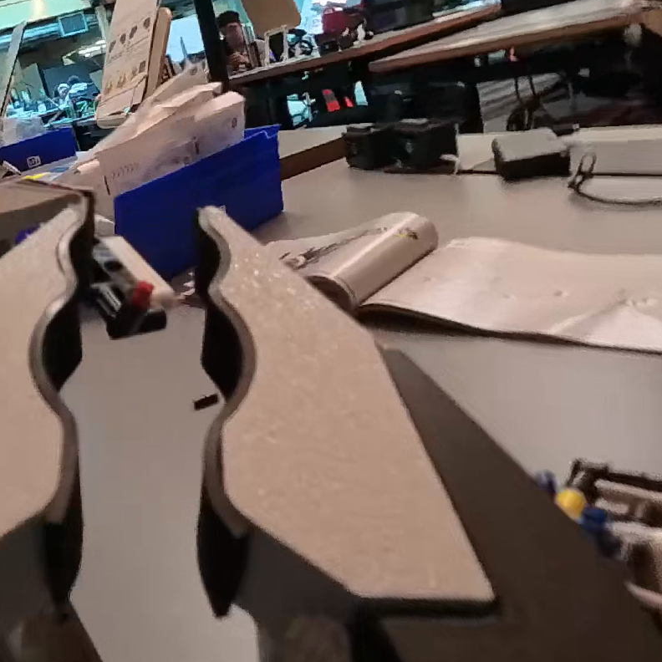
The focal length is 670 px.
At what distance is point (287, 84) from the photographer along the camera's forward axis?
3064 millimetres

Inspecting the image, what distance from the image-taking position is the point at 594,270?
0.492 metres

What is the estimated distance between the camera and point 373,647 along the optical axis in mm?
69

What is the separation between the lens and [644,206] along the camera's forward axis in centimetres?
59.6

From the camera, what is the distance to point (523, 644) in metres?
0.069

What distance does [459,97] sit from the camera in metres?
0.858

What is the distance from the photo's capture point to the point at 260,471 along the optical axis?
78 mm

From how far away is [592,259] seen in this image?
511mm

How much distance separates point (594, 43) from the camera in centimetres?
208.3
